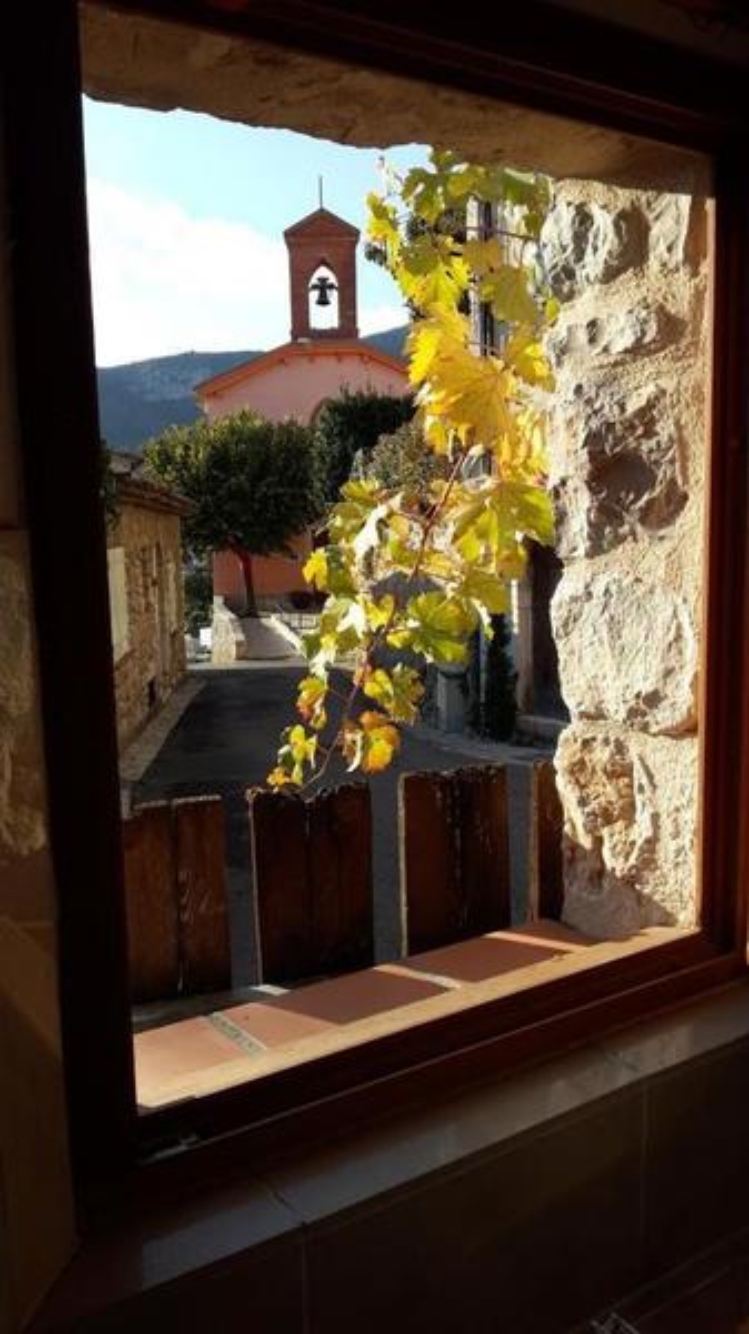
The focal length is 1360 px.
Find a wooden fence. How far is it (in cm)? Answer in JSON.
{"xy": [330, 874], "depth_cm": 199.1}
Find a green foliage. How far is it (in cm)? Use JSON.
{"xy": [465, 481], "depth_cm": 237.2}
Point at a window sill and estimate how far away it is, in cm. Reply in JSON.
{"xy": [365, 1006], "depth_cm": 184.3}
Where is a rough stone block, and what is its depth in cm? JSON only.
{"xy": [627, 830], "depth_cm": 203.3}
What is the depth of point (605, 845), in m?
2.07
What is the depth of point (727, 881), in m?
1.91
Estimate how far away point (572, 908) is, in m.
2.16
